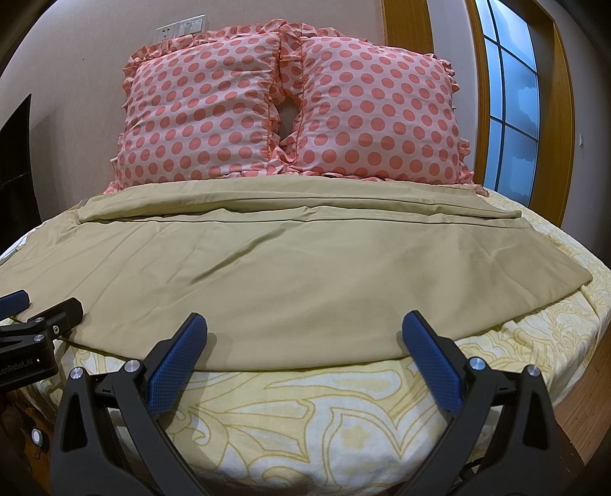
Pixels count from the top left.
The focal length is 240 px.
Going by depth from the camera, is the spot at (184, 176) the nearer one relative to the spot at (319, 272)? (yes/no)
no

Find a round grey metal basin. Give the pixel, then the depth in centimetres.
This image doesn't seem to have a round grey metal basin in it.

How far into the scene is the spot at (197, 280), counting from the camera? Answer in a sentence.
The spot at (197, 280) has a depth from the camera of 16.9 cm.

